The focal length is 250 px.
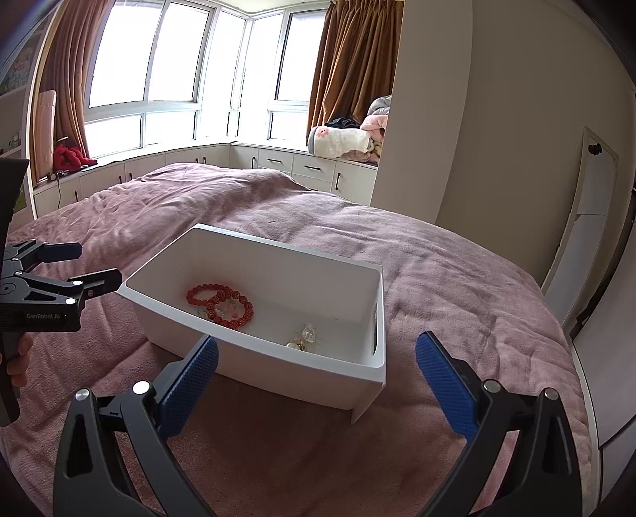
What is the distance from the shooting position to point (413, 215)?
1.258m

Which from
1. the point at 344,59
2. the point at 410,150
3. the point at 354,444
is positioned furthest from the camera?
the point at 344,59

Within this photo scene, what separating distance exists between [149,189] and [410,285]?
964mm

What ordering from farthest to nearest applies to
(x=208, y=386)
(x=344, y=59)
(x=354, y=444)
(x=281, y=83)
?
(x=281, y=83), (x=344, y=59), (x=208, y=386), (x=354, y=444)

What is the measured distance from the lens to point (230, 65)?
2.081 m

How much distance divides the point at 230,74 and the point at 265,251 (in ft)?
10.148

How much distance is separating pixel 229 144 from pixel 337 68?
4.004 ft

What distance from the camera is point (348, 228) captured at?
0.656 m

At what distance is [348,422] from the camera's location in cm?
22.9

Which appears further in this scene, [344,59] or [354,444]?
[344,59]

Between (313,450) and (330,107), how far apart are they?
7.441ft

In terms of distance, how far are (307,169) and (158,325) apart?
1757mm

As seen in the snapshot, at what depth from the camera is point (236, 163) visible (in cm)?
204.2

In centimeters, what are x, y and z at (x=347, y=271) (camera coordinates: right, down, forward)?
(4.0, 0.8, 33.2)

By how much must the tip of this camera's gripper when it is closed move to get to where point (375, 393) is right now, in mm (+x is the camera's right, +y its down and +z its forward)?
(50, 76, 61)

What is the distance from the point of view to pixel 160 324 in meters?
0.221

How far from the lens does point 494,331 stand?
1.190 ft

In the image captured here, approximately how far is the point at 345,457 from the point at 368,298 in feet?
0.717

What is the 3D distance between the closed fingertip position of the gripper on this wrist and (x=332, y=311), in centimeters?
24.4

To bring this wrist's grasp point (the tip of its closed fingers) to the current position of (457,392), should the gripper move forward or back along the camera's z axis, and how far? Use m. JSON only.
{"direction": "back", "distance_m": 0.060}

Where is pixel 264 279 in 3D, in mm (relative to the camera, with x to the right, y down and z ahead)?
(-80, 22, 362)

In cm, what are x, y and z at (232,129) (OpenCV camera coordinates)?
(-107.9, -170.9, 260.6)

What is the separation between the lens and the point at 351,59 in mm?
1566

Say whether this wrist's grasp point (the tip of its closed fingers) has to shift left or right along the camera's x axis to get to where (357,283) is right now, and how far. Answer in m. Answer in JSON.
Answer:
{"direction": "right", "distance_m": 0.054}

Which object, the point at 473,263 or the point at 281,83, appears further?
the point at 281,83

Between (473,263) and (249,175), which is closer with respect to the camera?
(473,263)

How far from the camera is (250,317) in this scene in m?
0.339
